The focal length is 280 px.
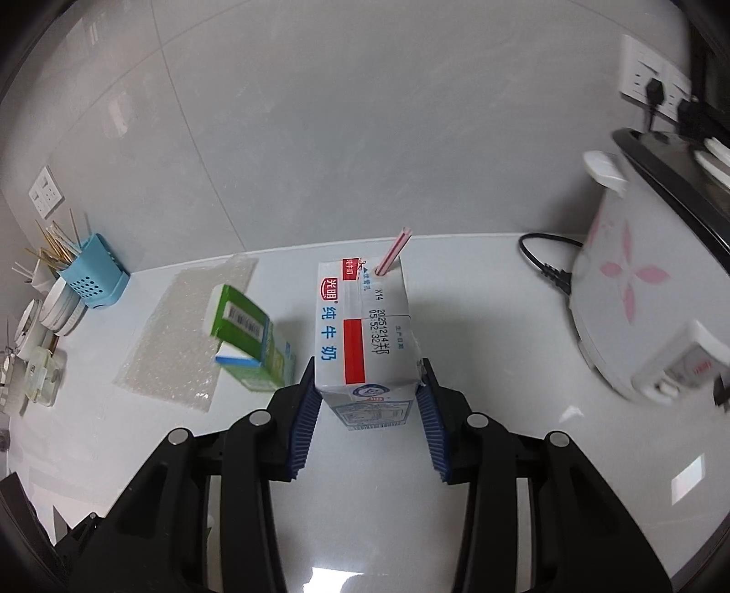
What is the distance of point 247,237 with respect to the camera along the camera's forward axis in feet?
1.231

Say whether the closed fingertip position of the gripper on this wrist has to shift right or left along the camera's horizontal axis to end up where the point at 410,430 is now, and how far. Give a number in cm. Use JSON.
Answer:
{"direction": "right", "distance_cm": 3.3}

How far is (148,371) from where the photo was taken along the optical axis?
11.25 inches

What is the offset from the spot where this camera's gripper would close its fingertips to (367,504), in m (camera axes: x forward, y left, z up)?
(0.058, 0.005, -0.135)

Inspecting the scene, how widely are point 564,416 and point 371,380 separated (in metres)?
0.229

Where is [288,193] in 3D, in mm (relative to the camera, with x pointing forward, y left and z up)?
(320, 103, 128)

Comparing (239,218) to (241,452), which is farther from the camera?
(239,218)

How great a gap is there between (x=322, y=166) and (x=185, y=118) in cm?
18.3

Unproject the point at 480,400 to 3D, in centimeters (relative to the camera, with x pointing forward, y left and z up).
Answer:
(23.2, -9.9, -9.5)

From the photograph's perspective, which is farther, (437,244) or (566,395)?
(437,244)

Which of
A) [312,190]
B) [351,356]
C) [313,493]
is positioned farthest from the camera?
[312,190]

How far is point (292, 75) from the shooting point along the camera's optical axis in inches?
7.99

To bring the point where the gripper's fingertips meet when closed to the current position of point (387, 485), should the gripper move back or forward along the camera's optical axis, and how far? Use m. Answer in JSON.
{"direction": "forward", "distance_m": 0.067}

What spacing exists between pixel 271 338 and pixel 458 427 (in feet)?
0.630

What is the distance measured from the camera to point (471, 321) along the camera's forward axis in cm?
28.4

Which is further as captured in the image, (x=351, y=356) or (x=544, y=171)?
(x=544, y=171)

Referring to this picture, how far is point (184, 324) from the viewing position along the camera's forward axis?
32.8cm

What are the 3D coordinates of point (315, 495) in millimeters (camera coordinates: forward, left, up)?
(195, 48, -170)

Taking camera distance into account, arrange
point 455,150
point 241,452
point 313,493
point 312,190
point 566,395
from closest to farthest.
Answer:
point 241,452
point 313,493
point 566,395
point 455,150
point 312,190

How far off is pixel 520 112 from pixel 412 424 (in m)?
0.330

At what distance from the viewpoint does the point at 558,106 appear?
20.1 centimetres

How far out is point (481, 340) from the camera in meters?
0.269

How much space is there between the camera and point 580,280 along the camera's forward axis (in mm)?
230

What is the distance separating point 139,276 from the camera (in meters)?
0.422

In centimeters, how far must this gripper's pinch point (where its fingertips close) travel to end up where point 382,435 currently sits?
12.8

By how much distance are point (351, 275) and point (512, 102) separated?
10.25 inches

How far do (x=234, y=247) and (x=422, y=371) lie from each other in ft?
1.256
